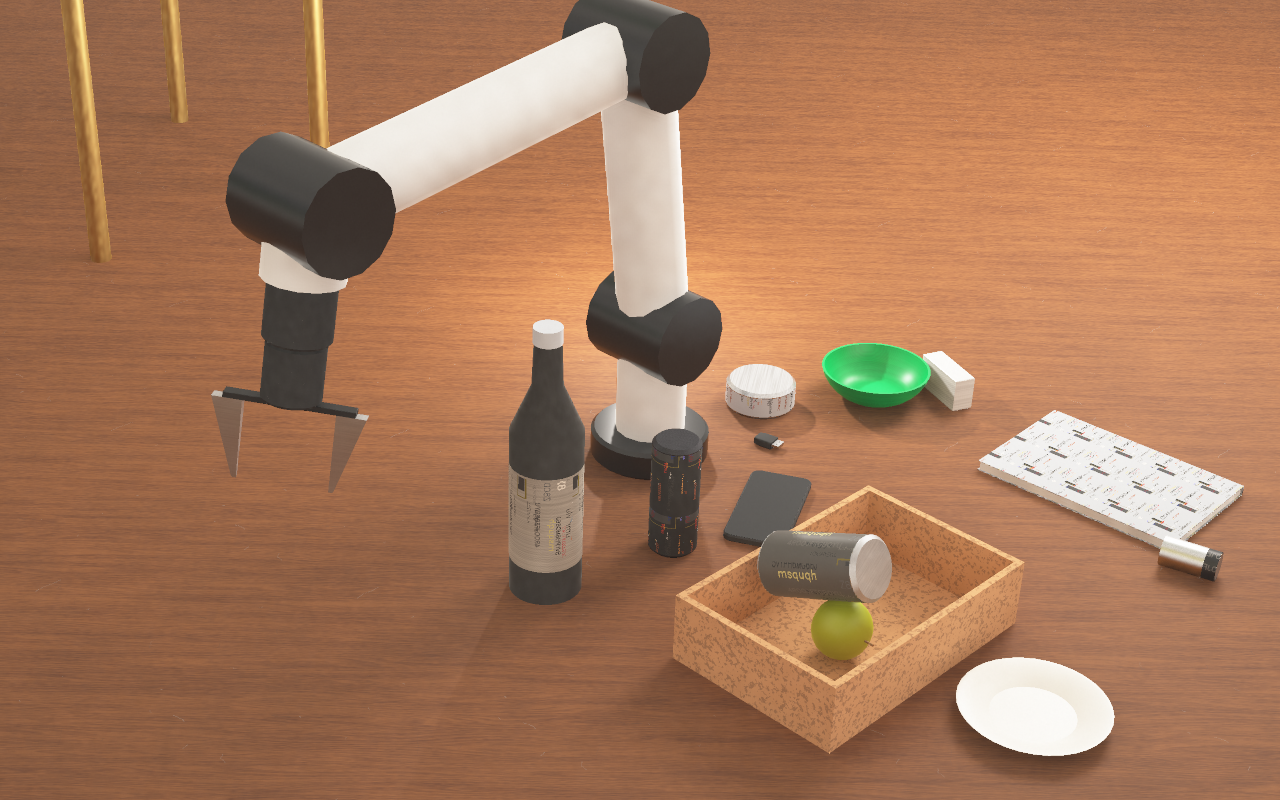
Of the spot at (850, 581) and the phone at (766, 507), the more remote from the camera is the phone at (766, 507).
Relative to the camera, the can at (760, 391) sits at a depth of 229 centimetres.
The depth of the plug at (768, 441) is 223 centimetres.
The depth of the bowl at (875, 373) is 239 centimetres.
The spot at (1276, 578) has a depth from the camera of 203 centimetres.
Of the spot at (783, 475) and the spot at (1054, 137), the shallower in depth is the spot at (783, 475).
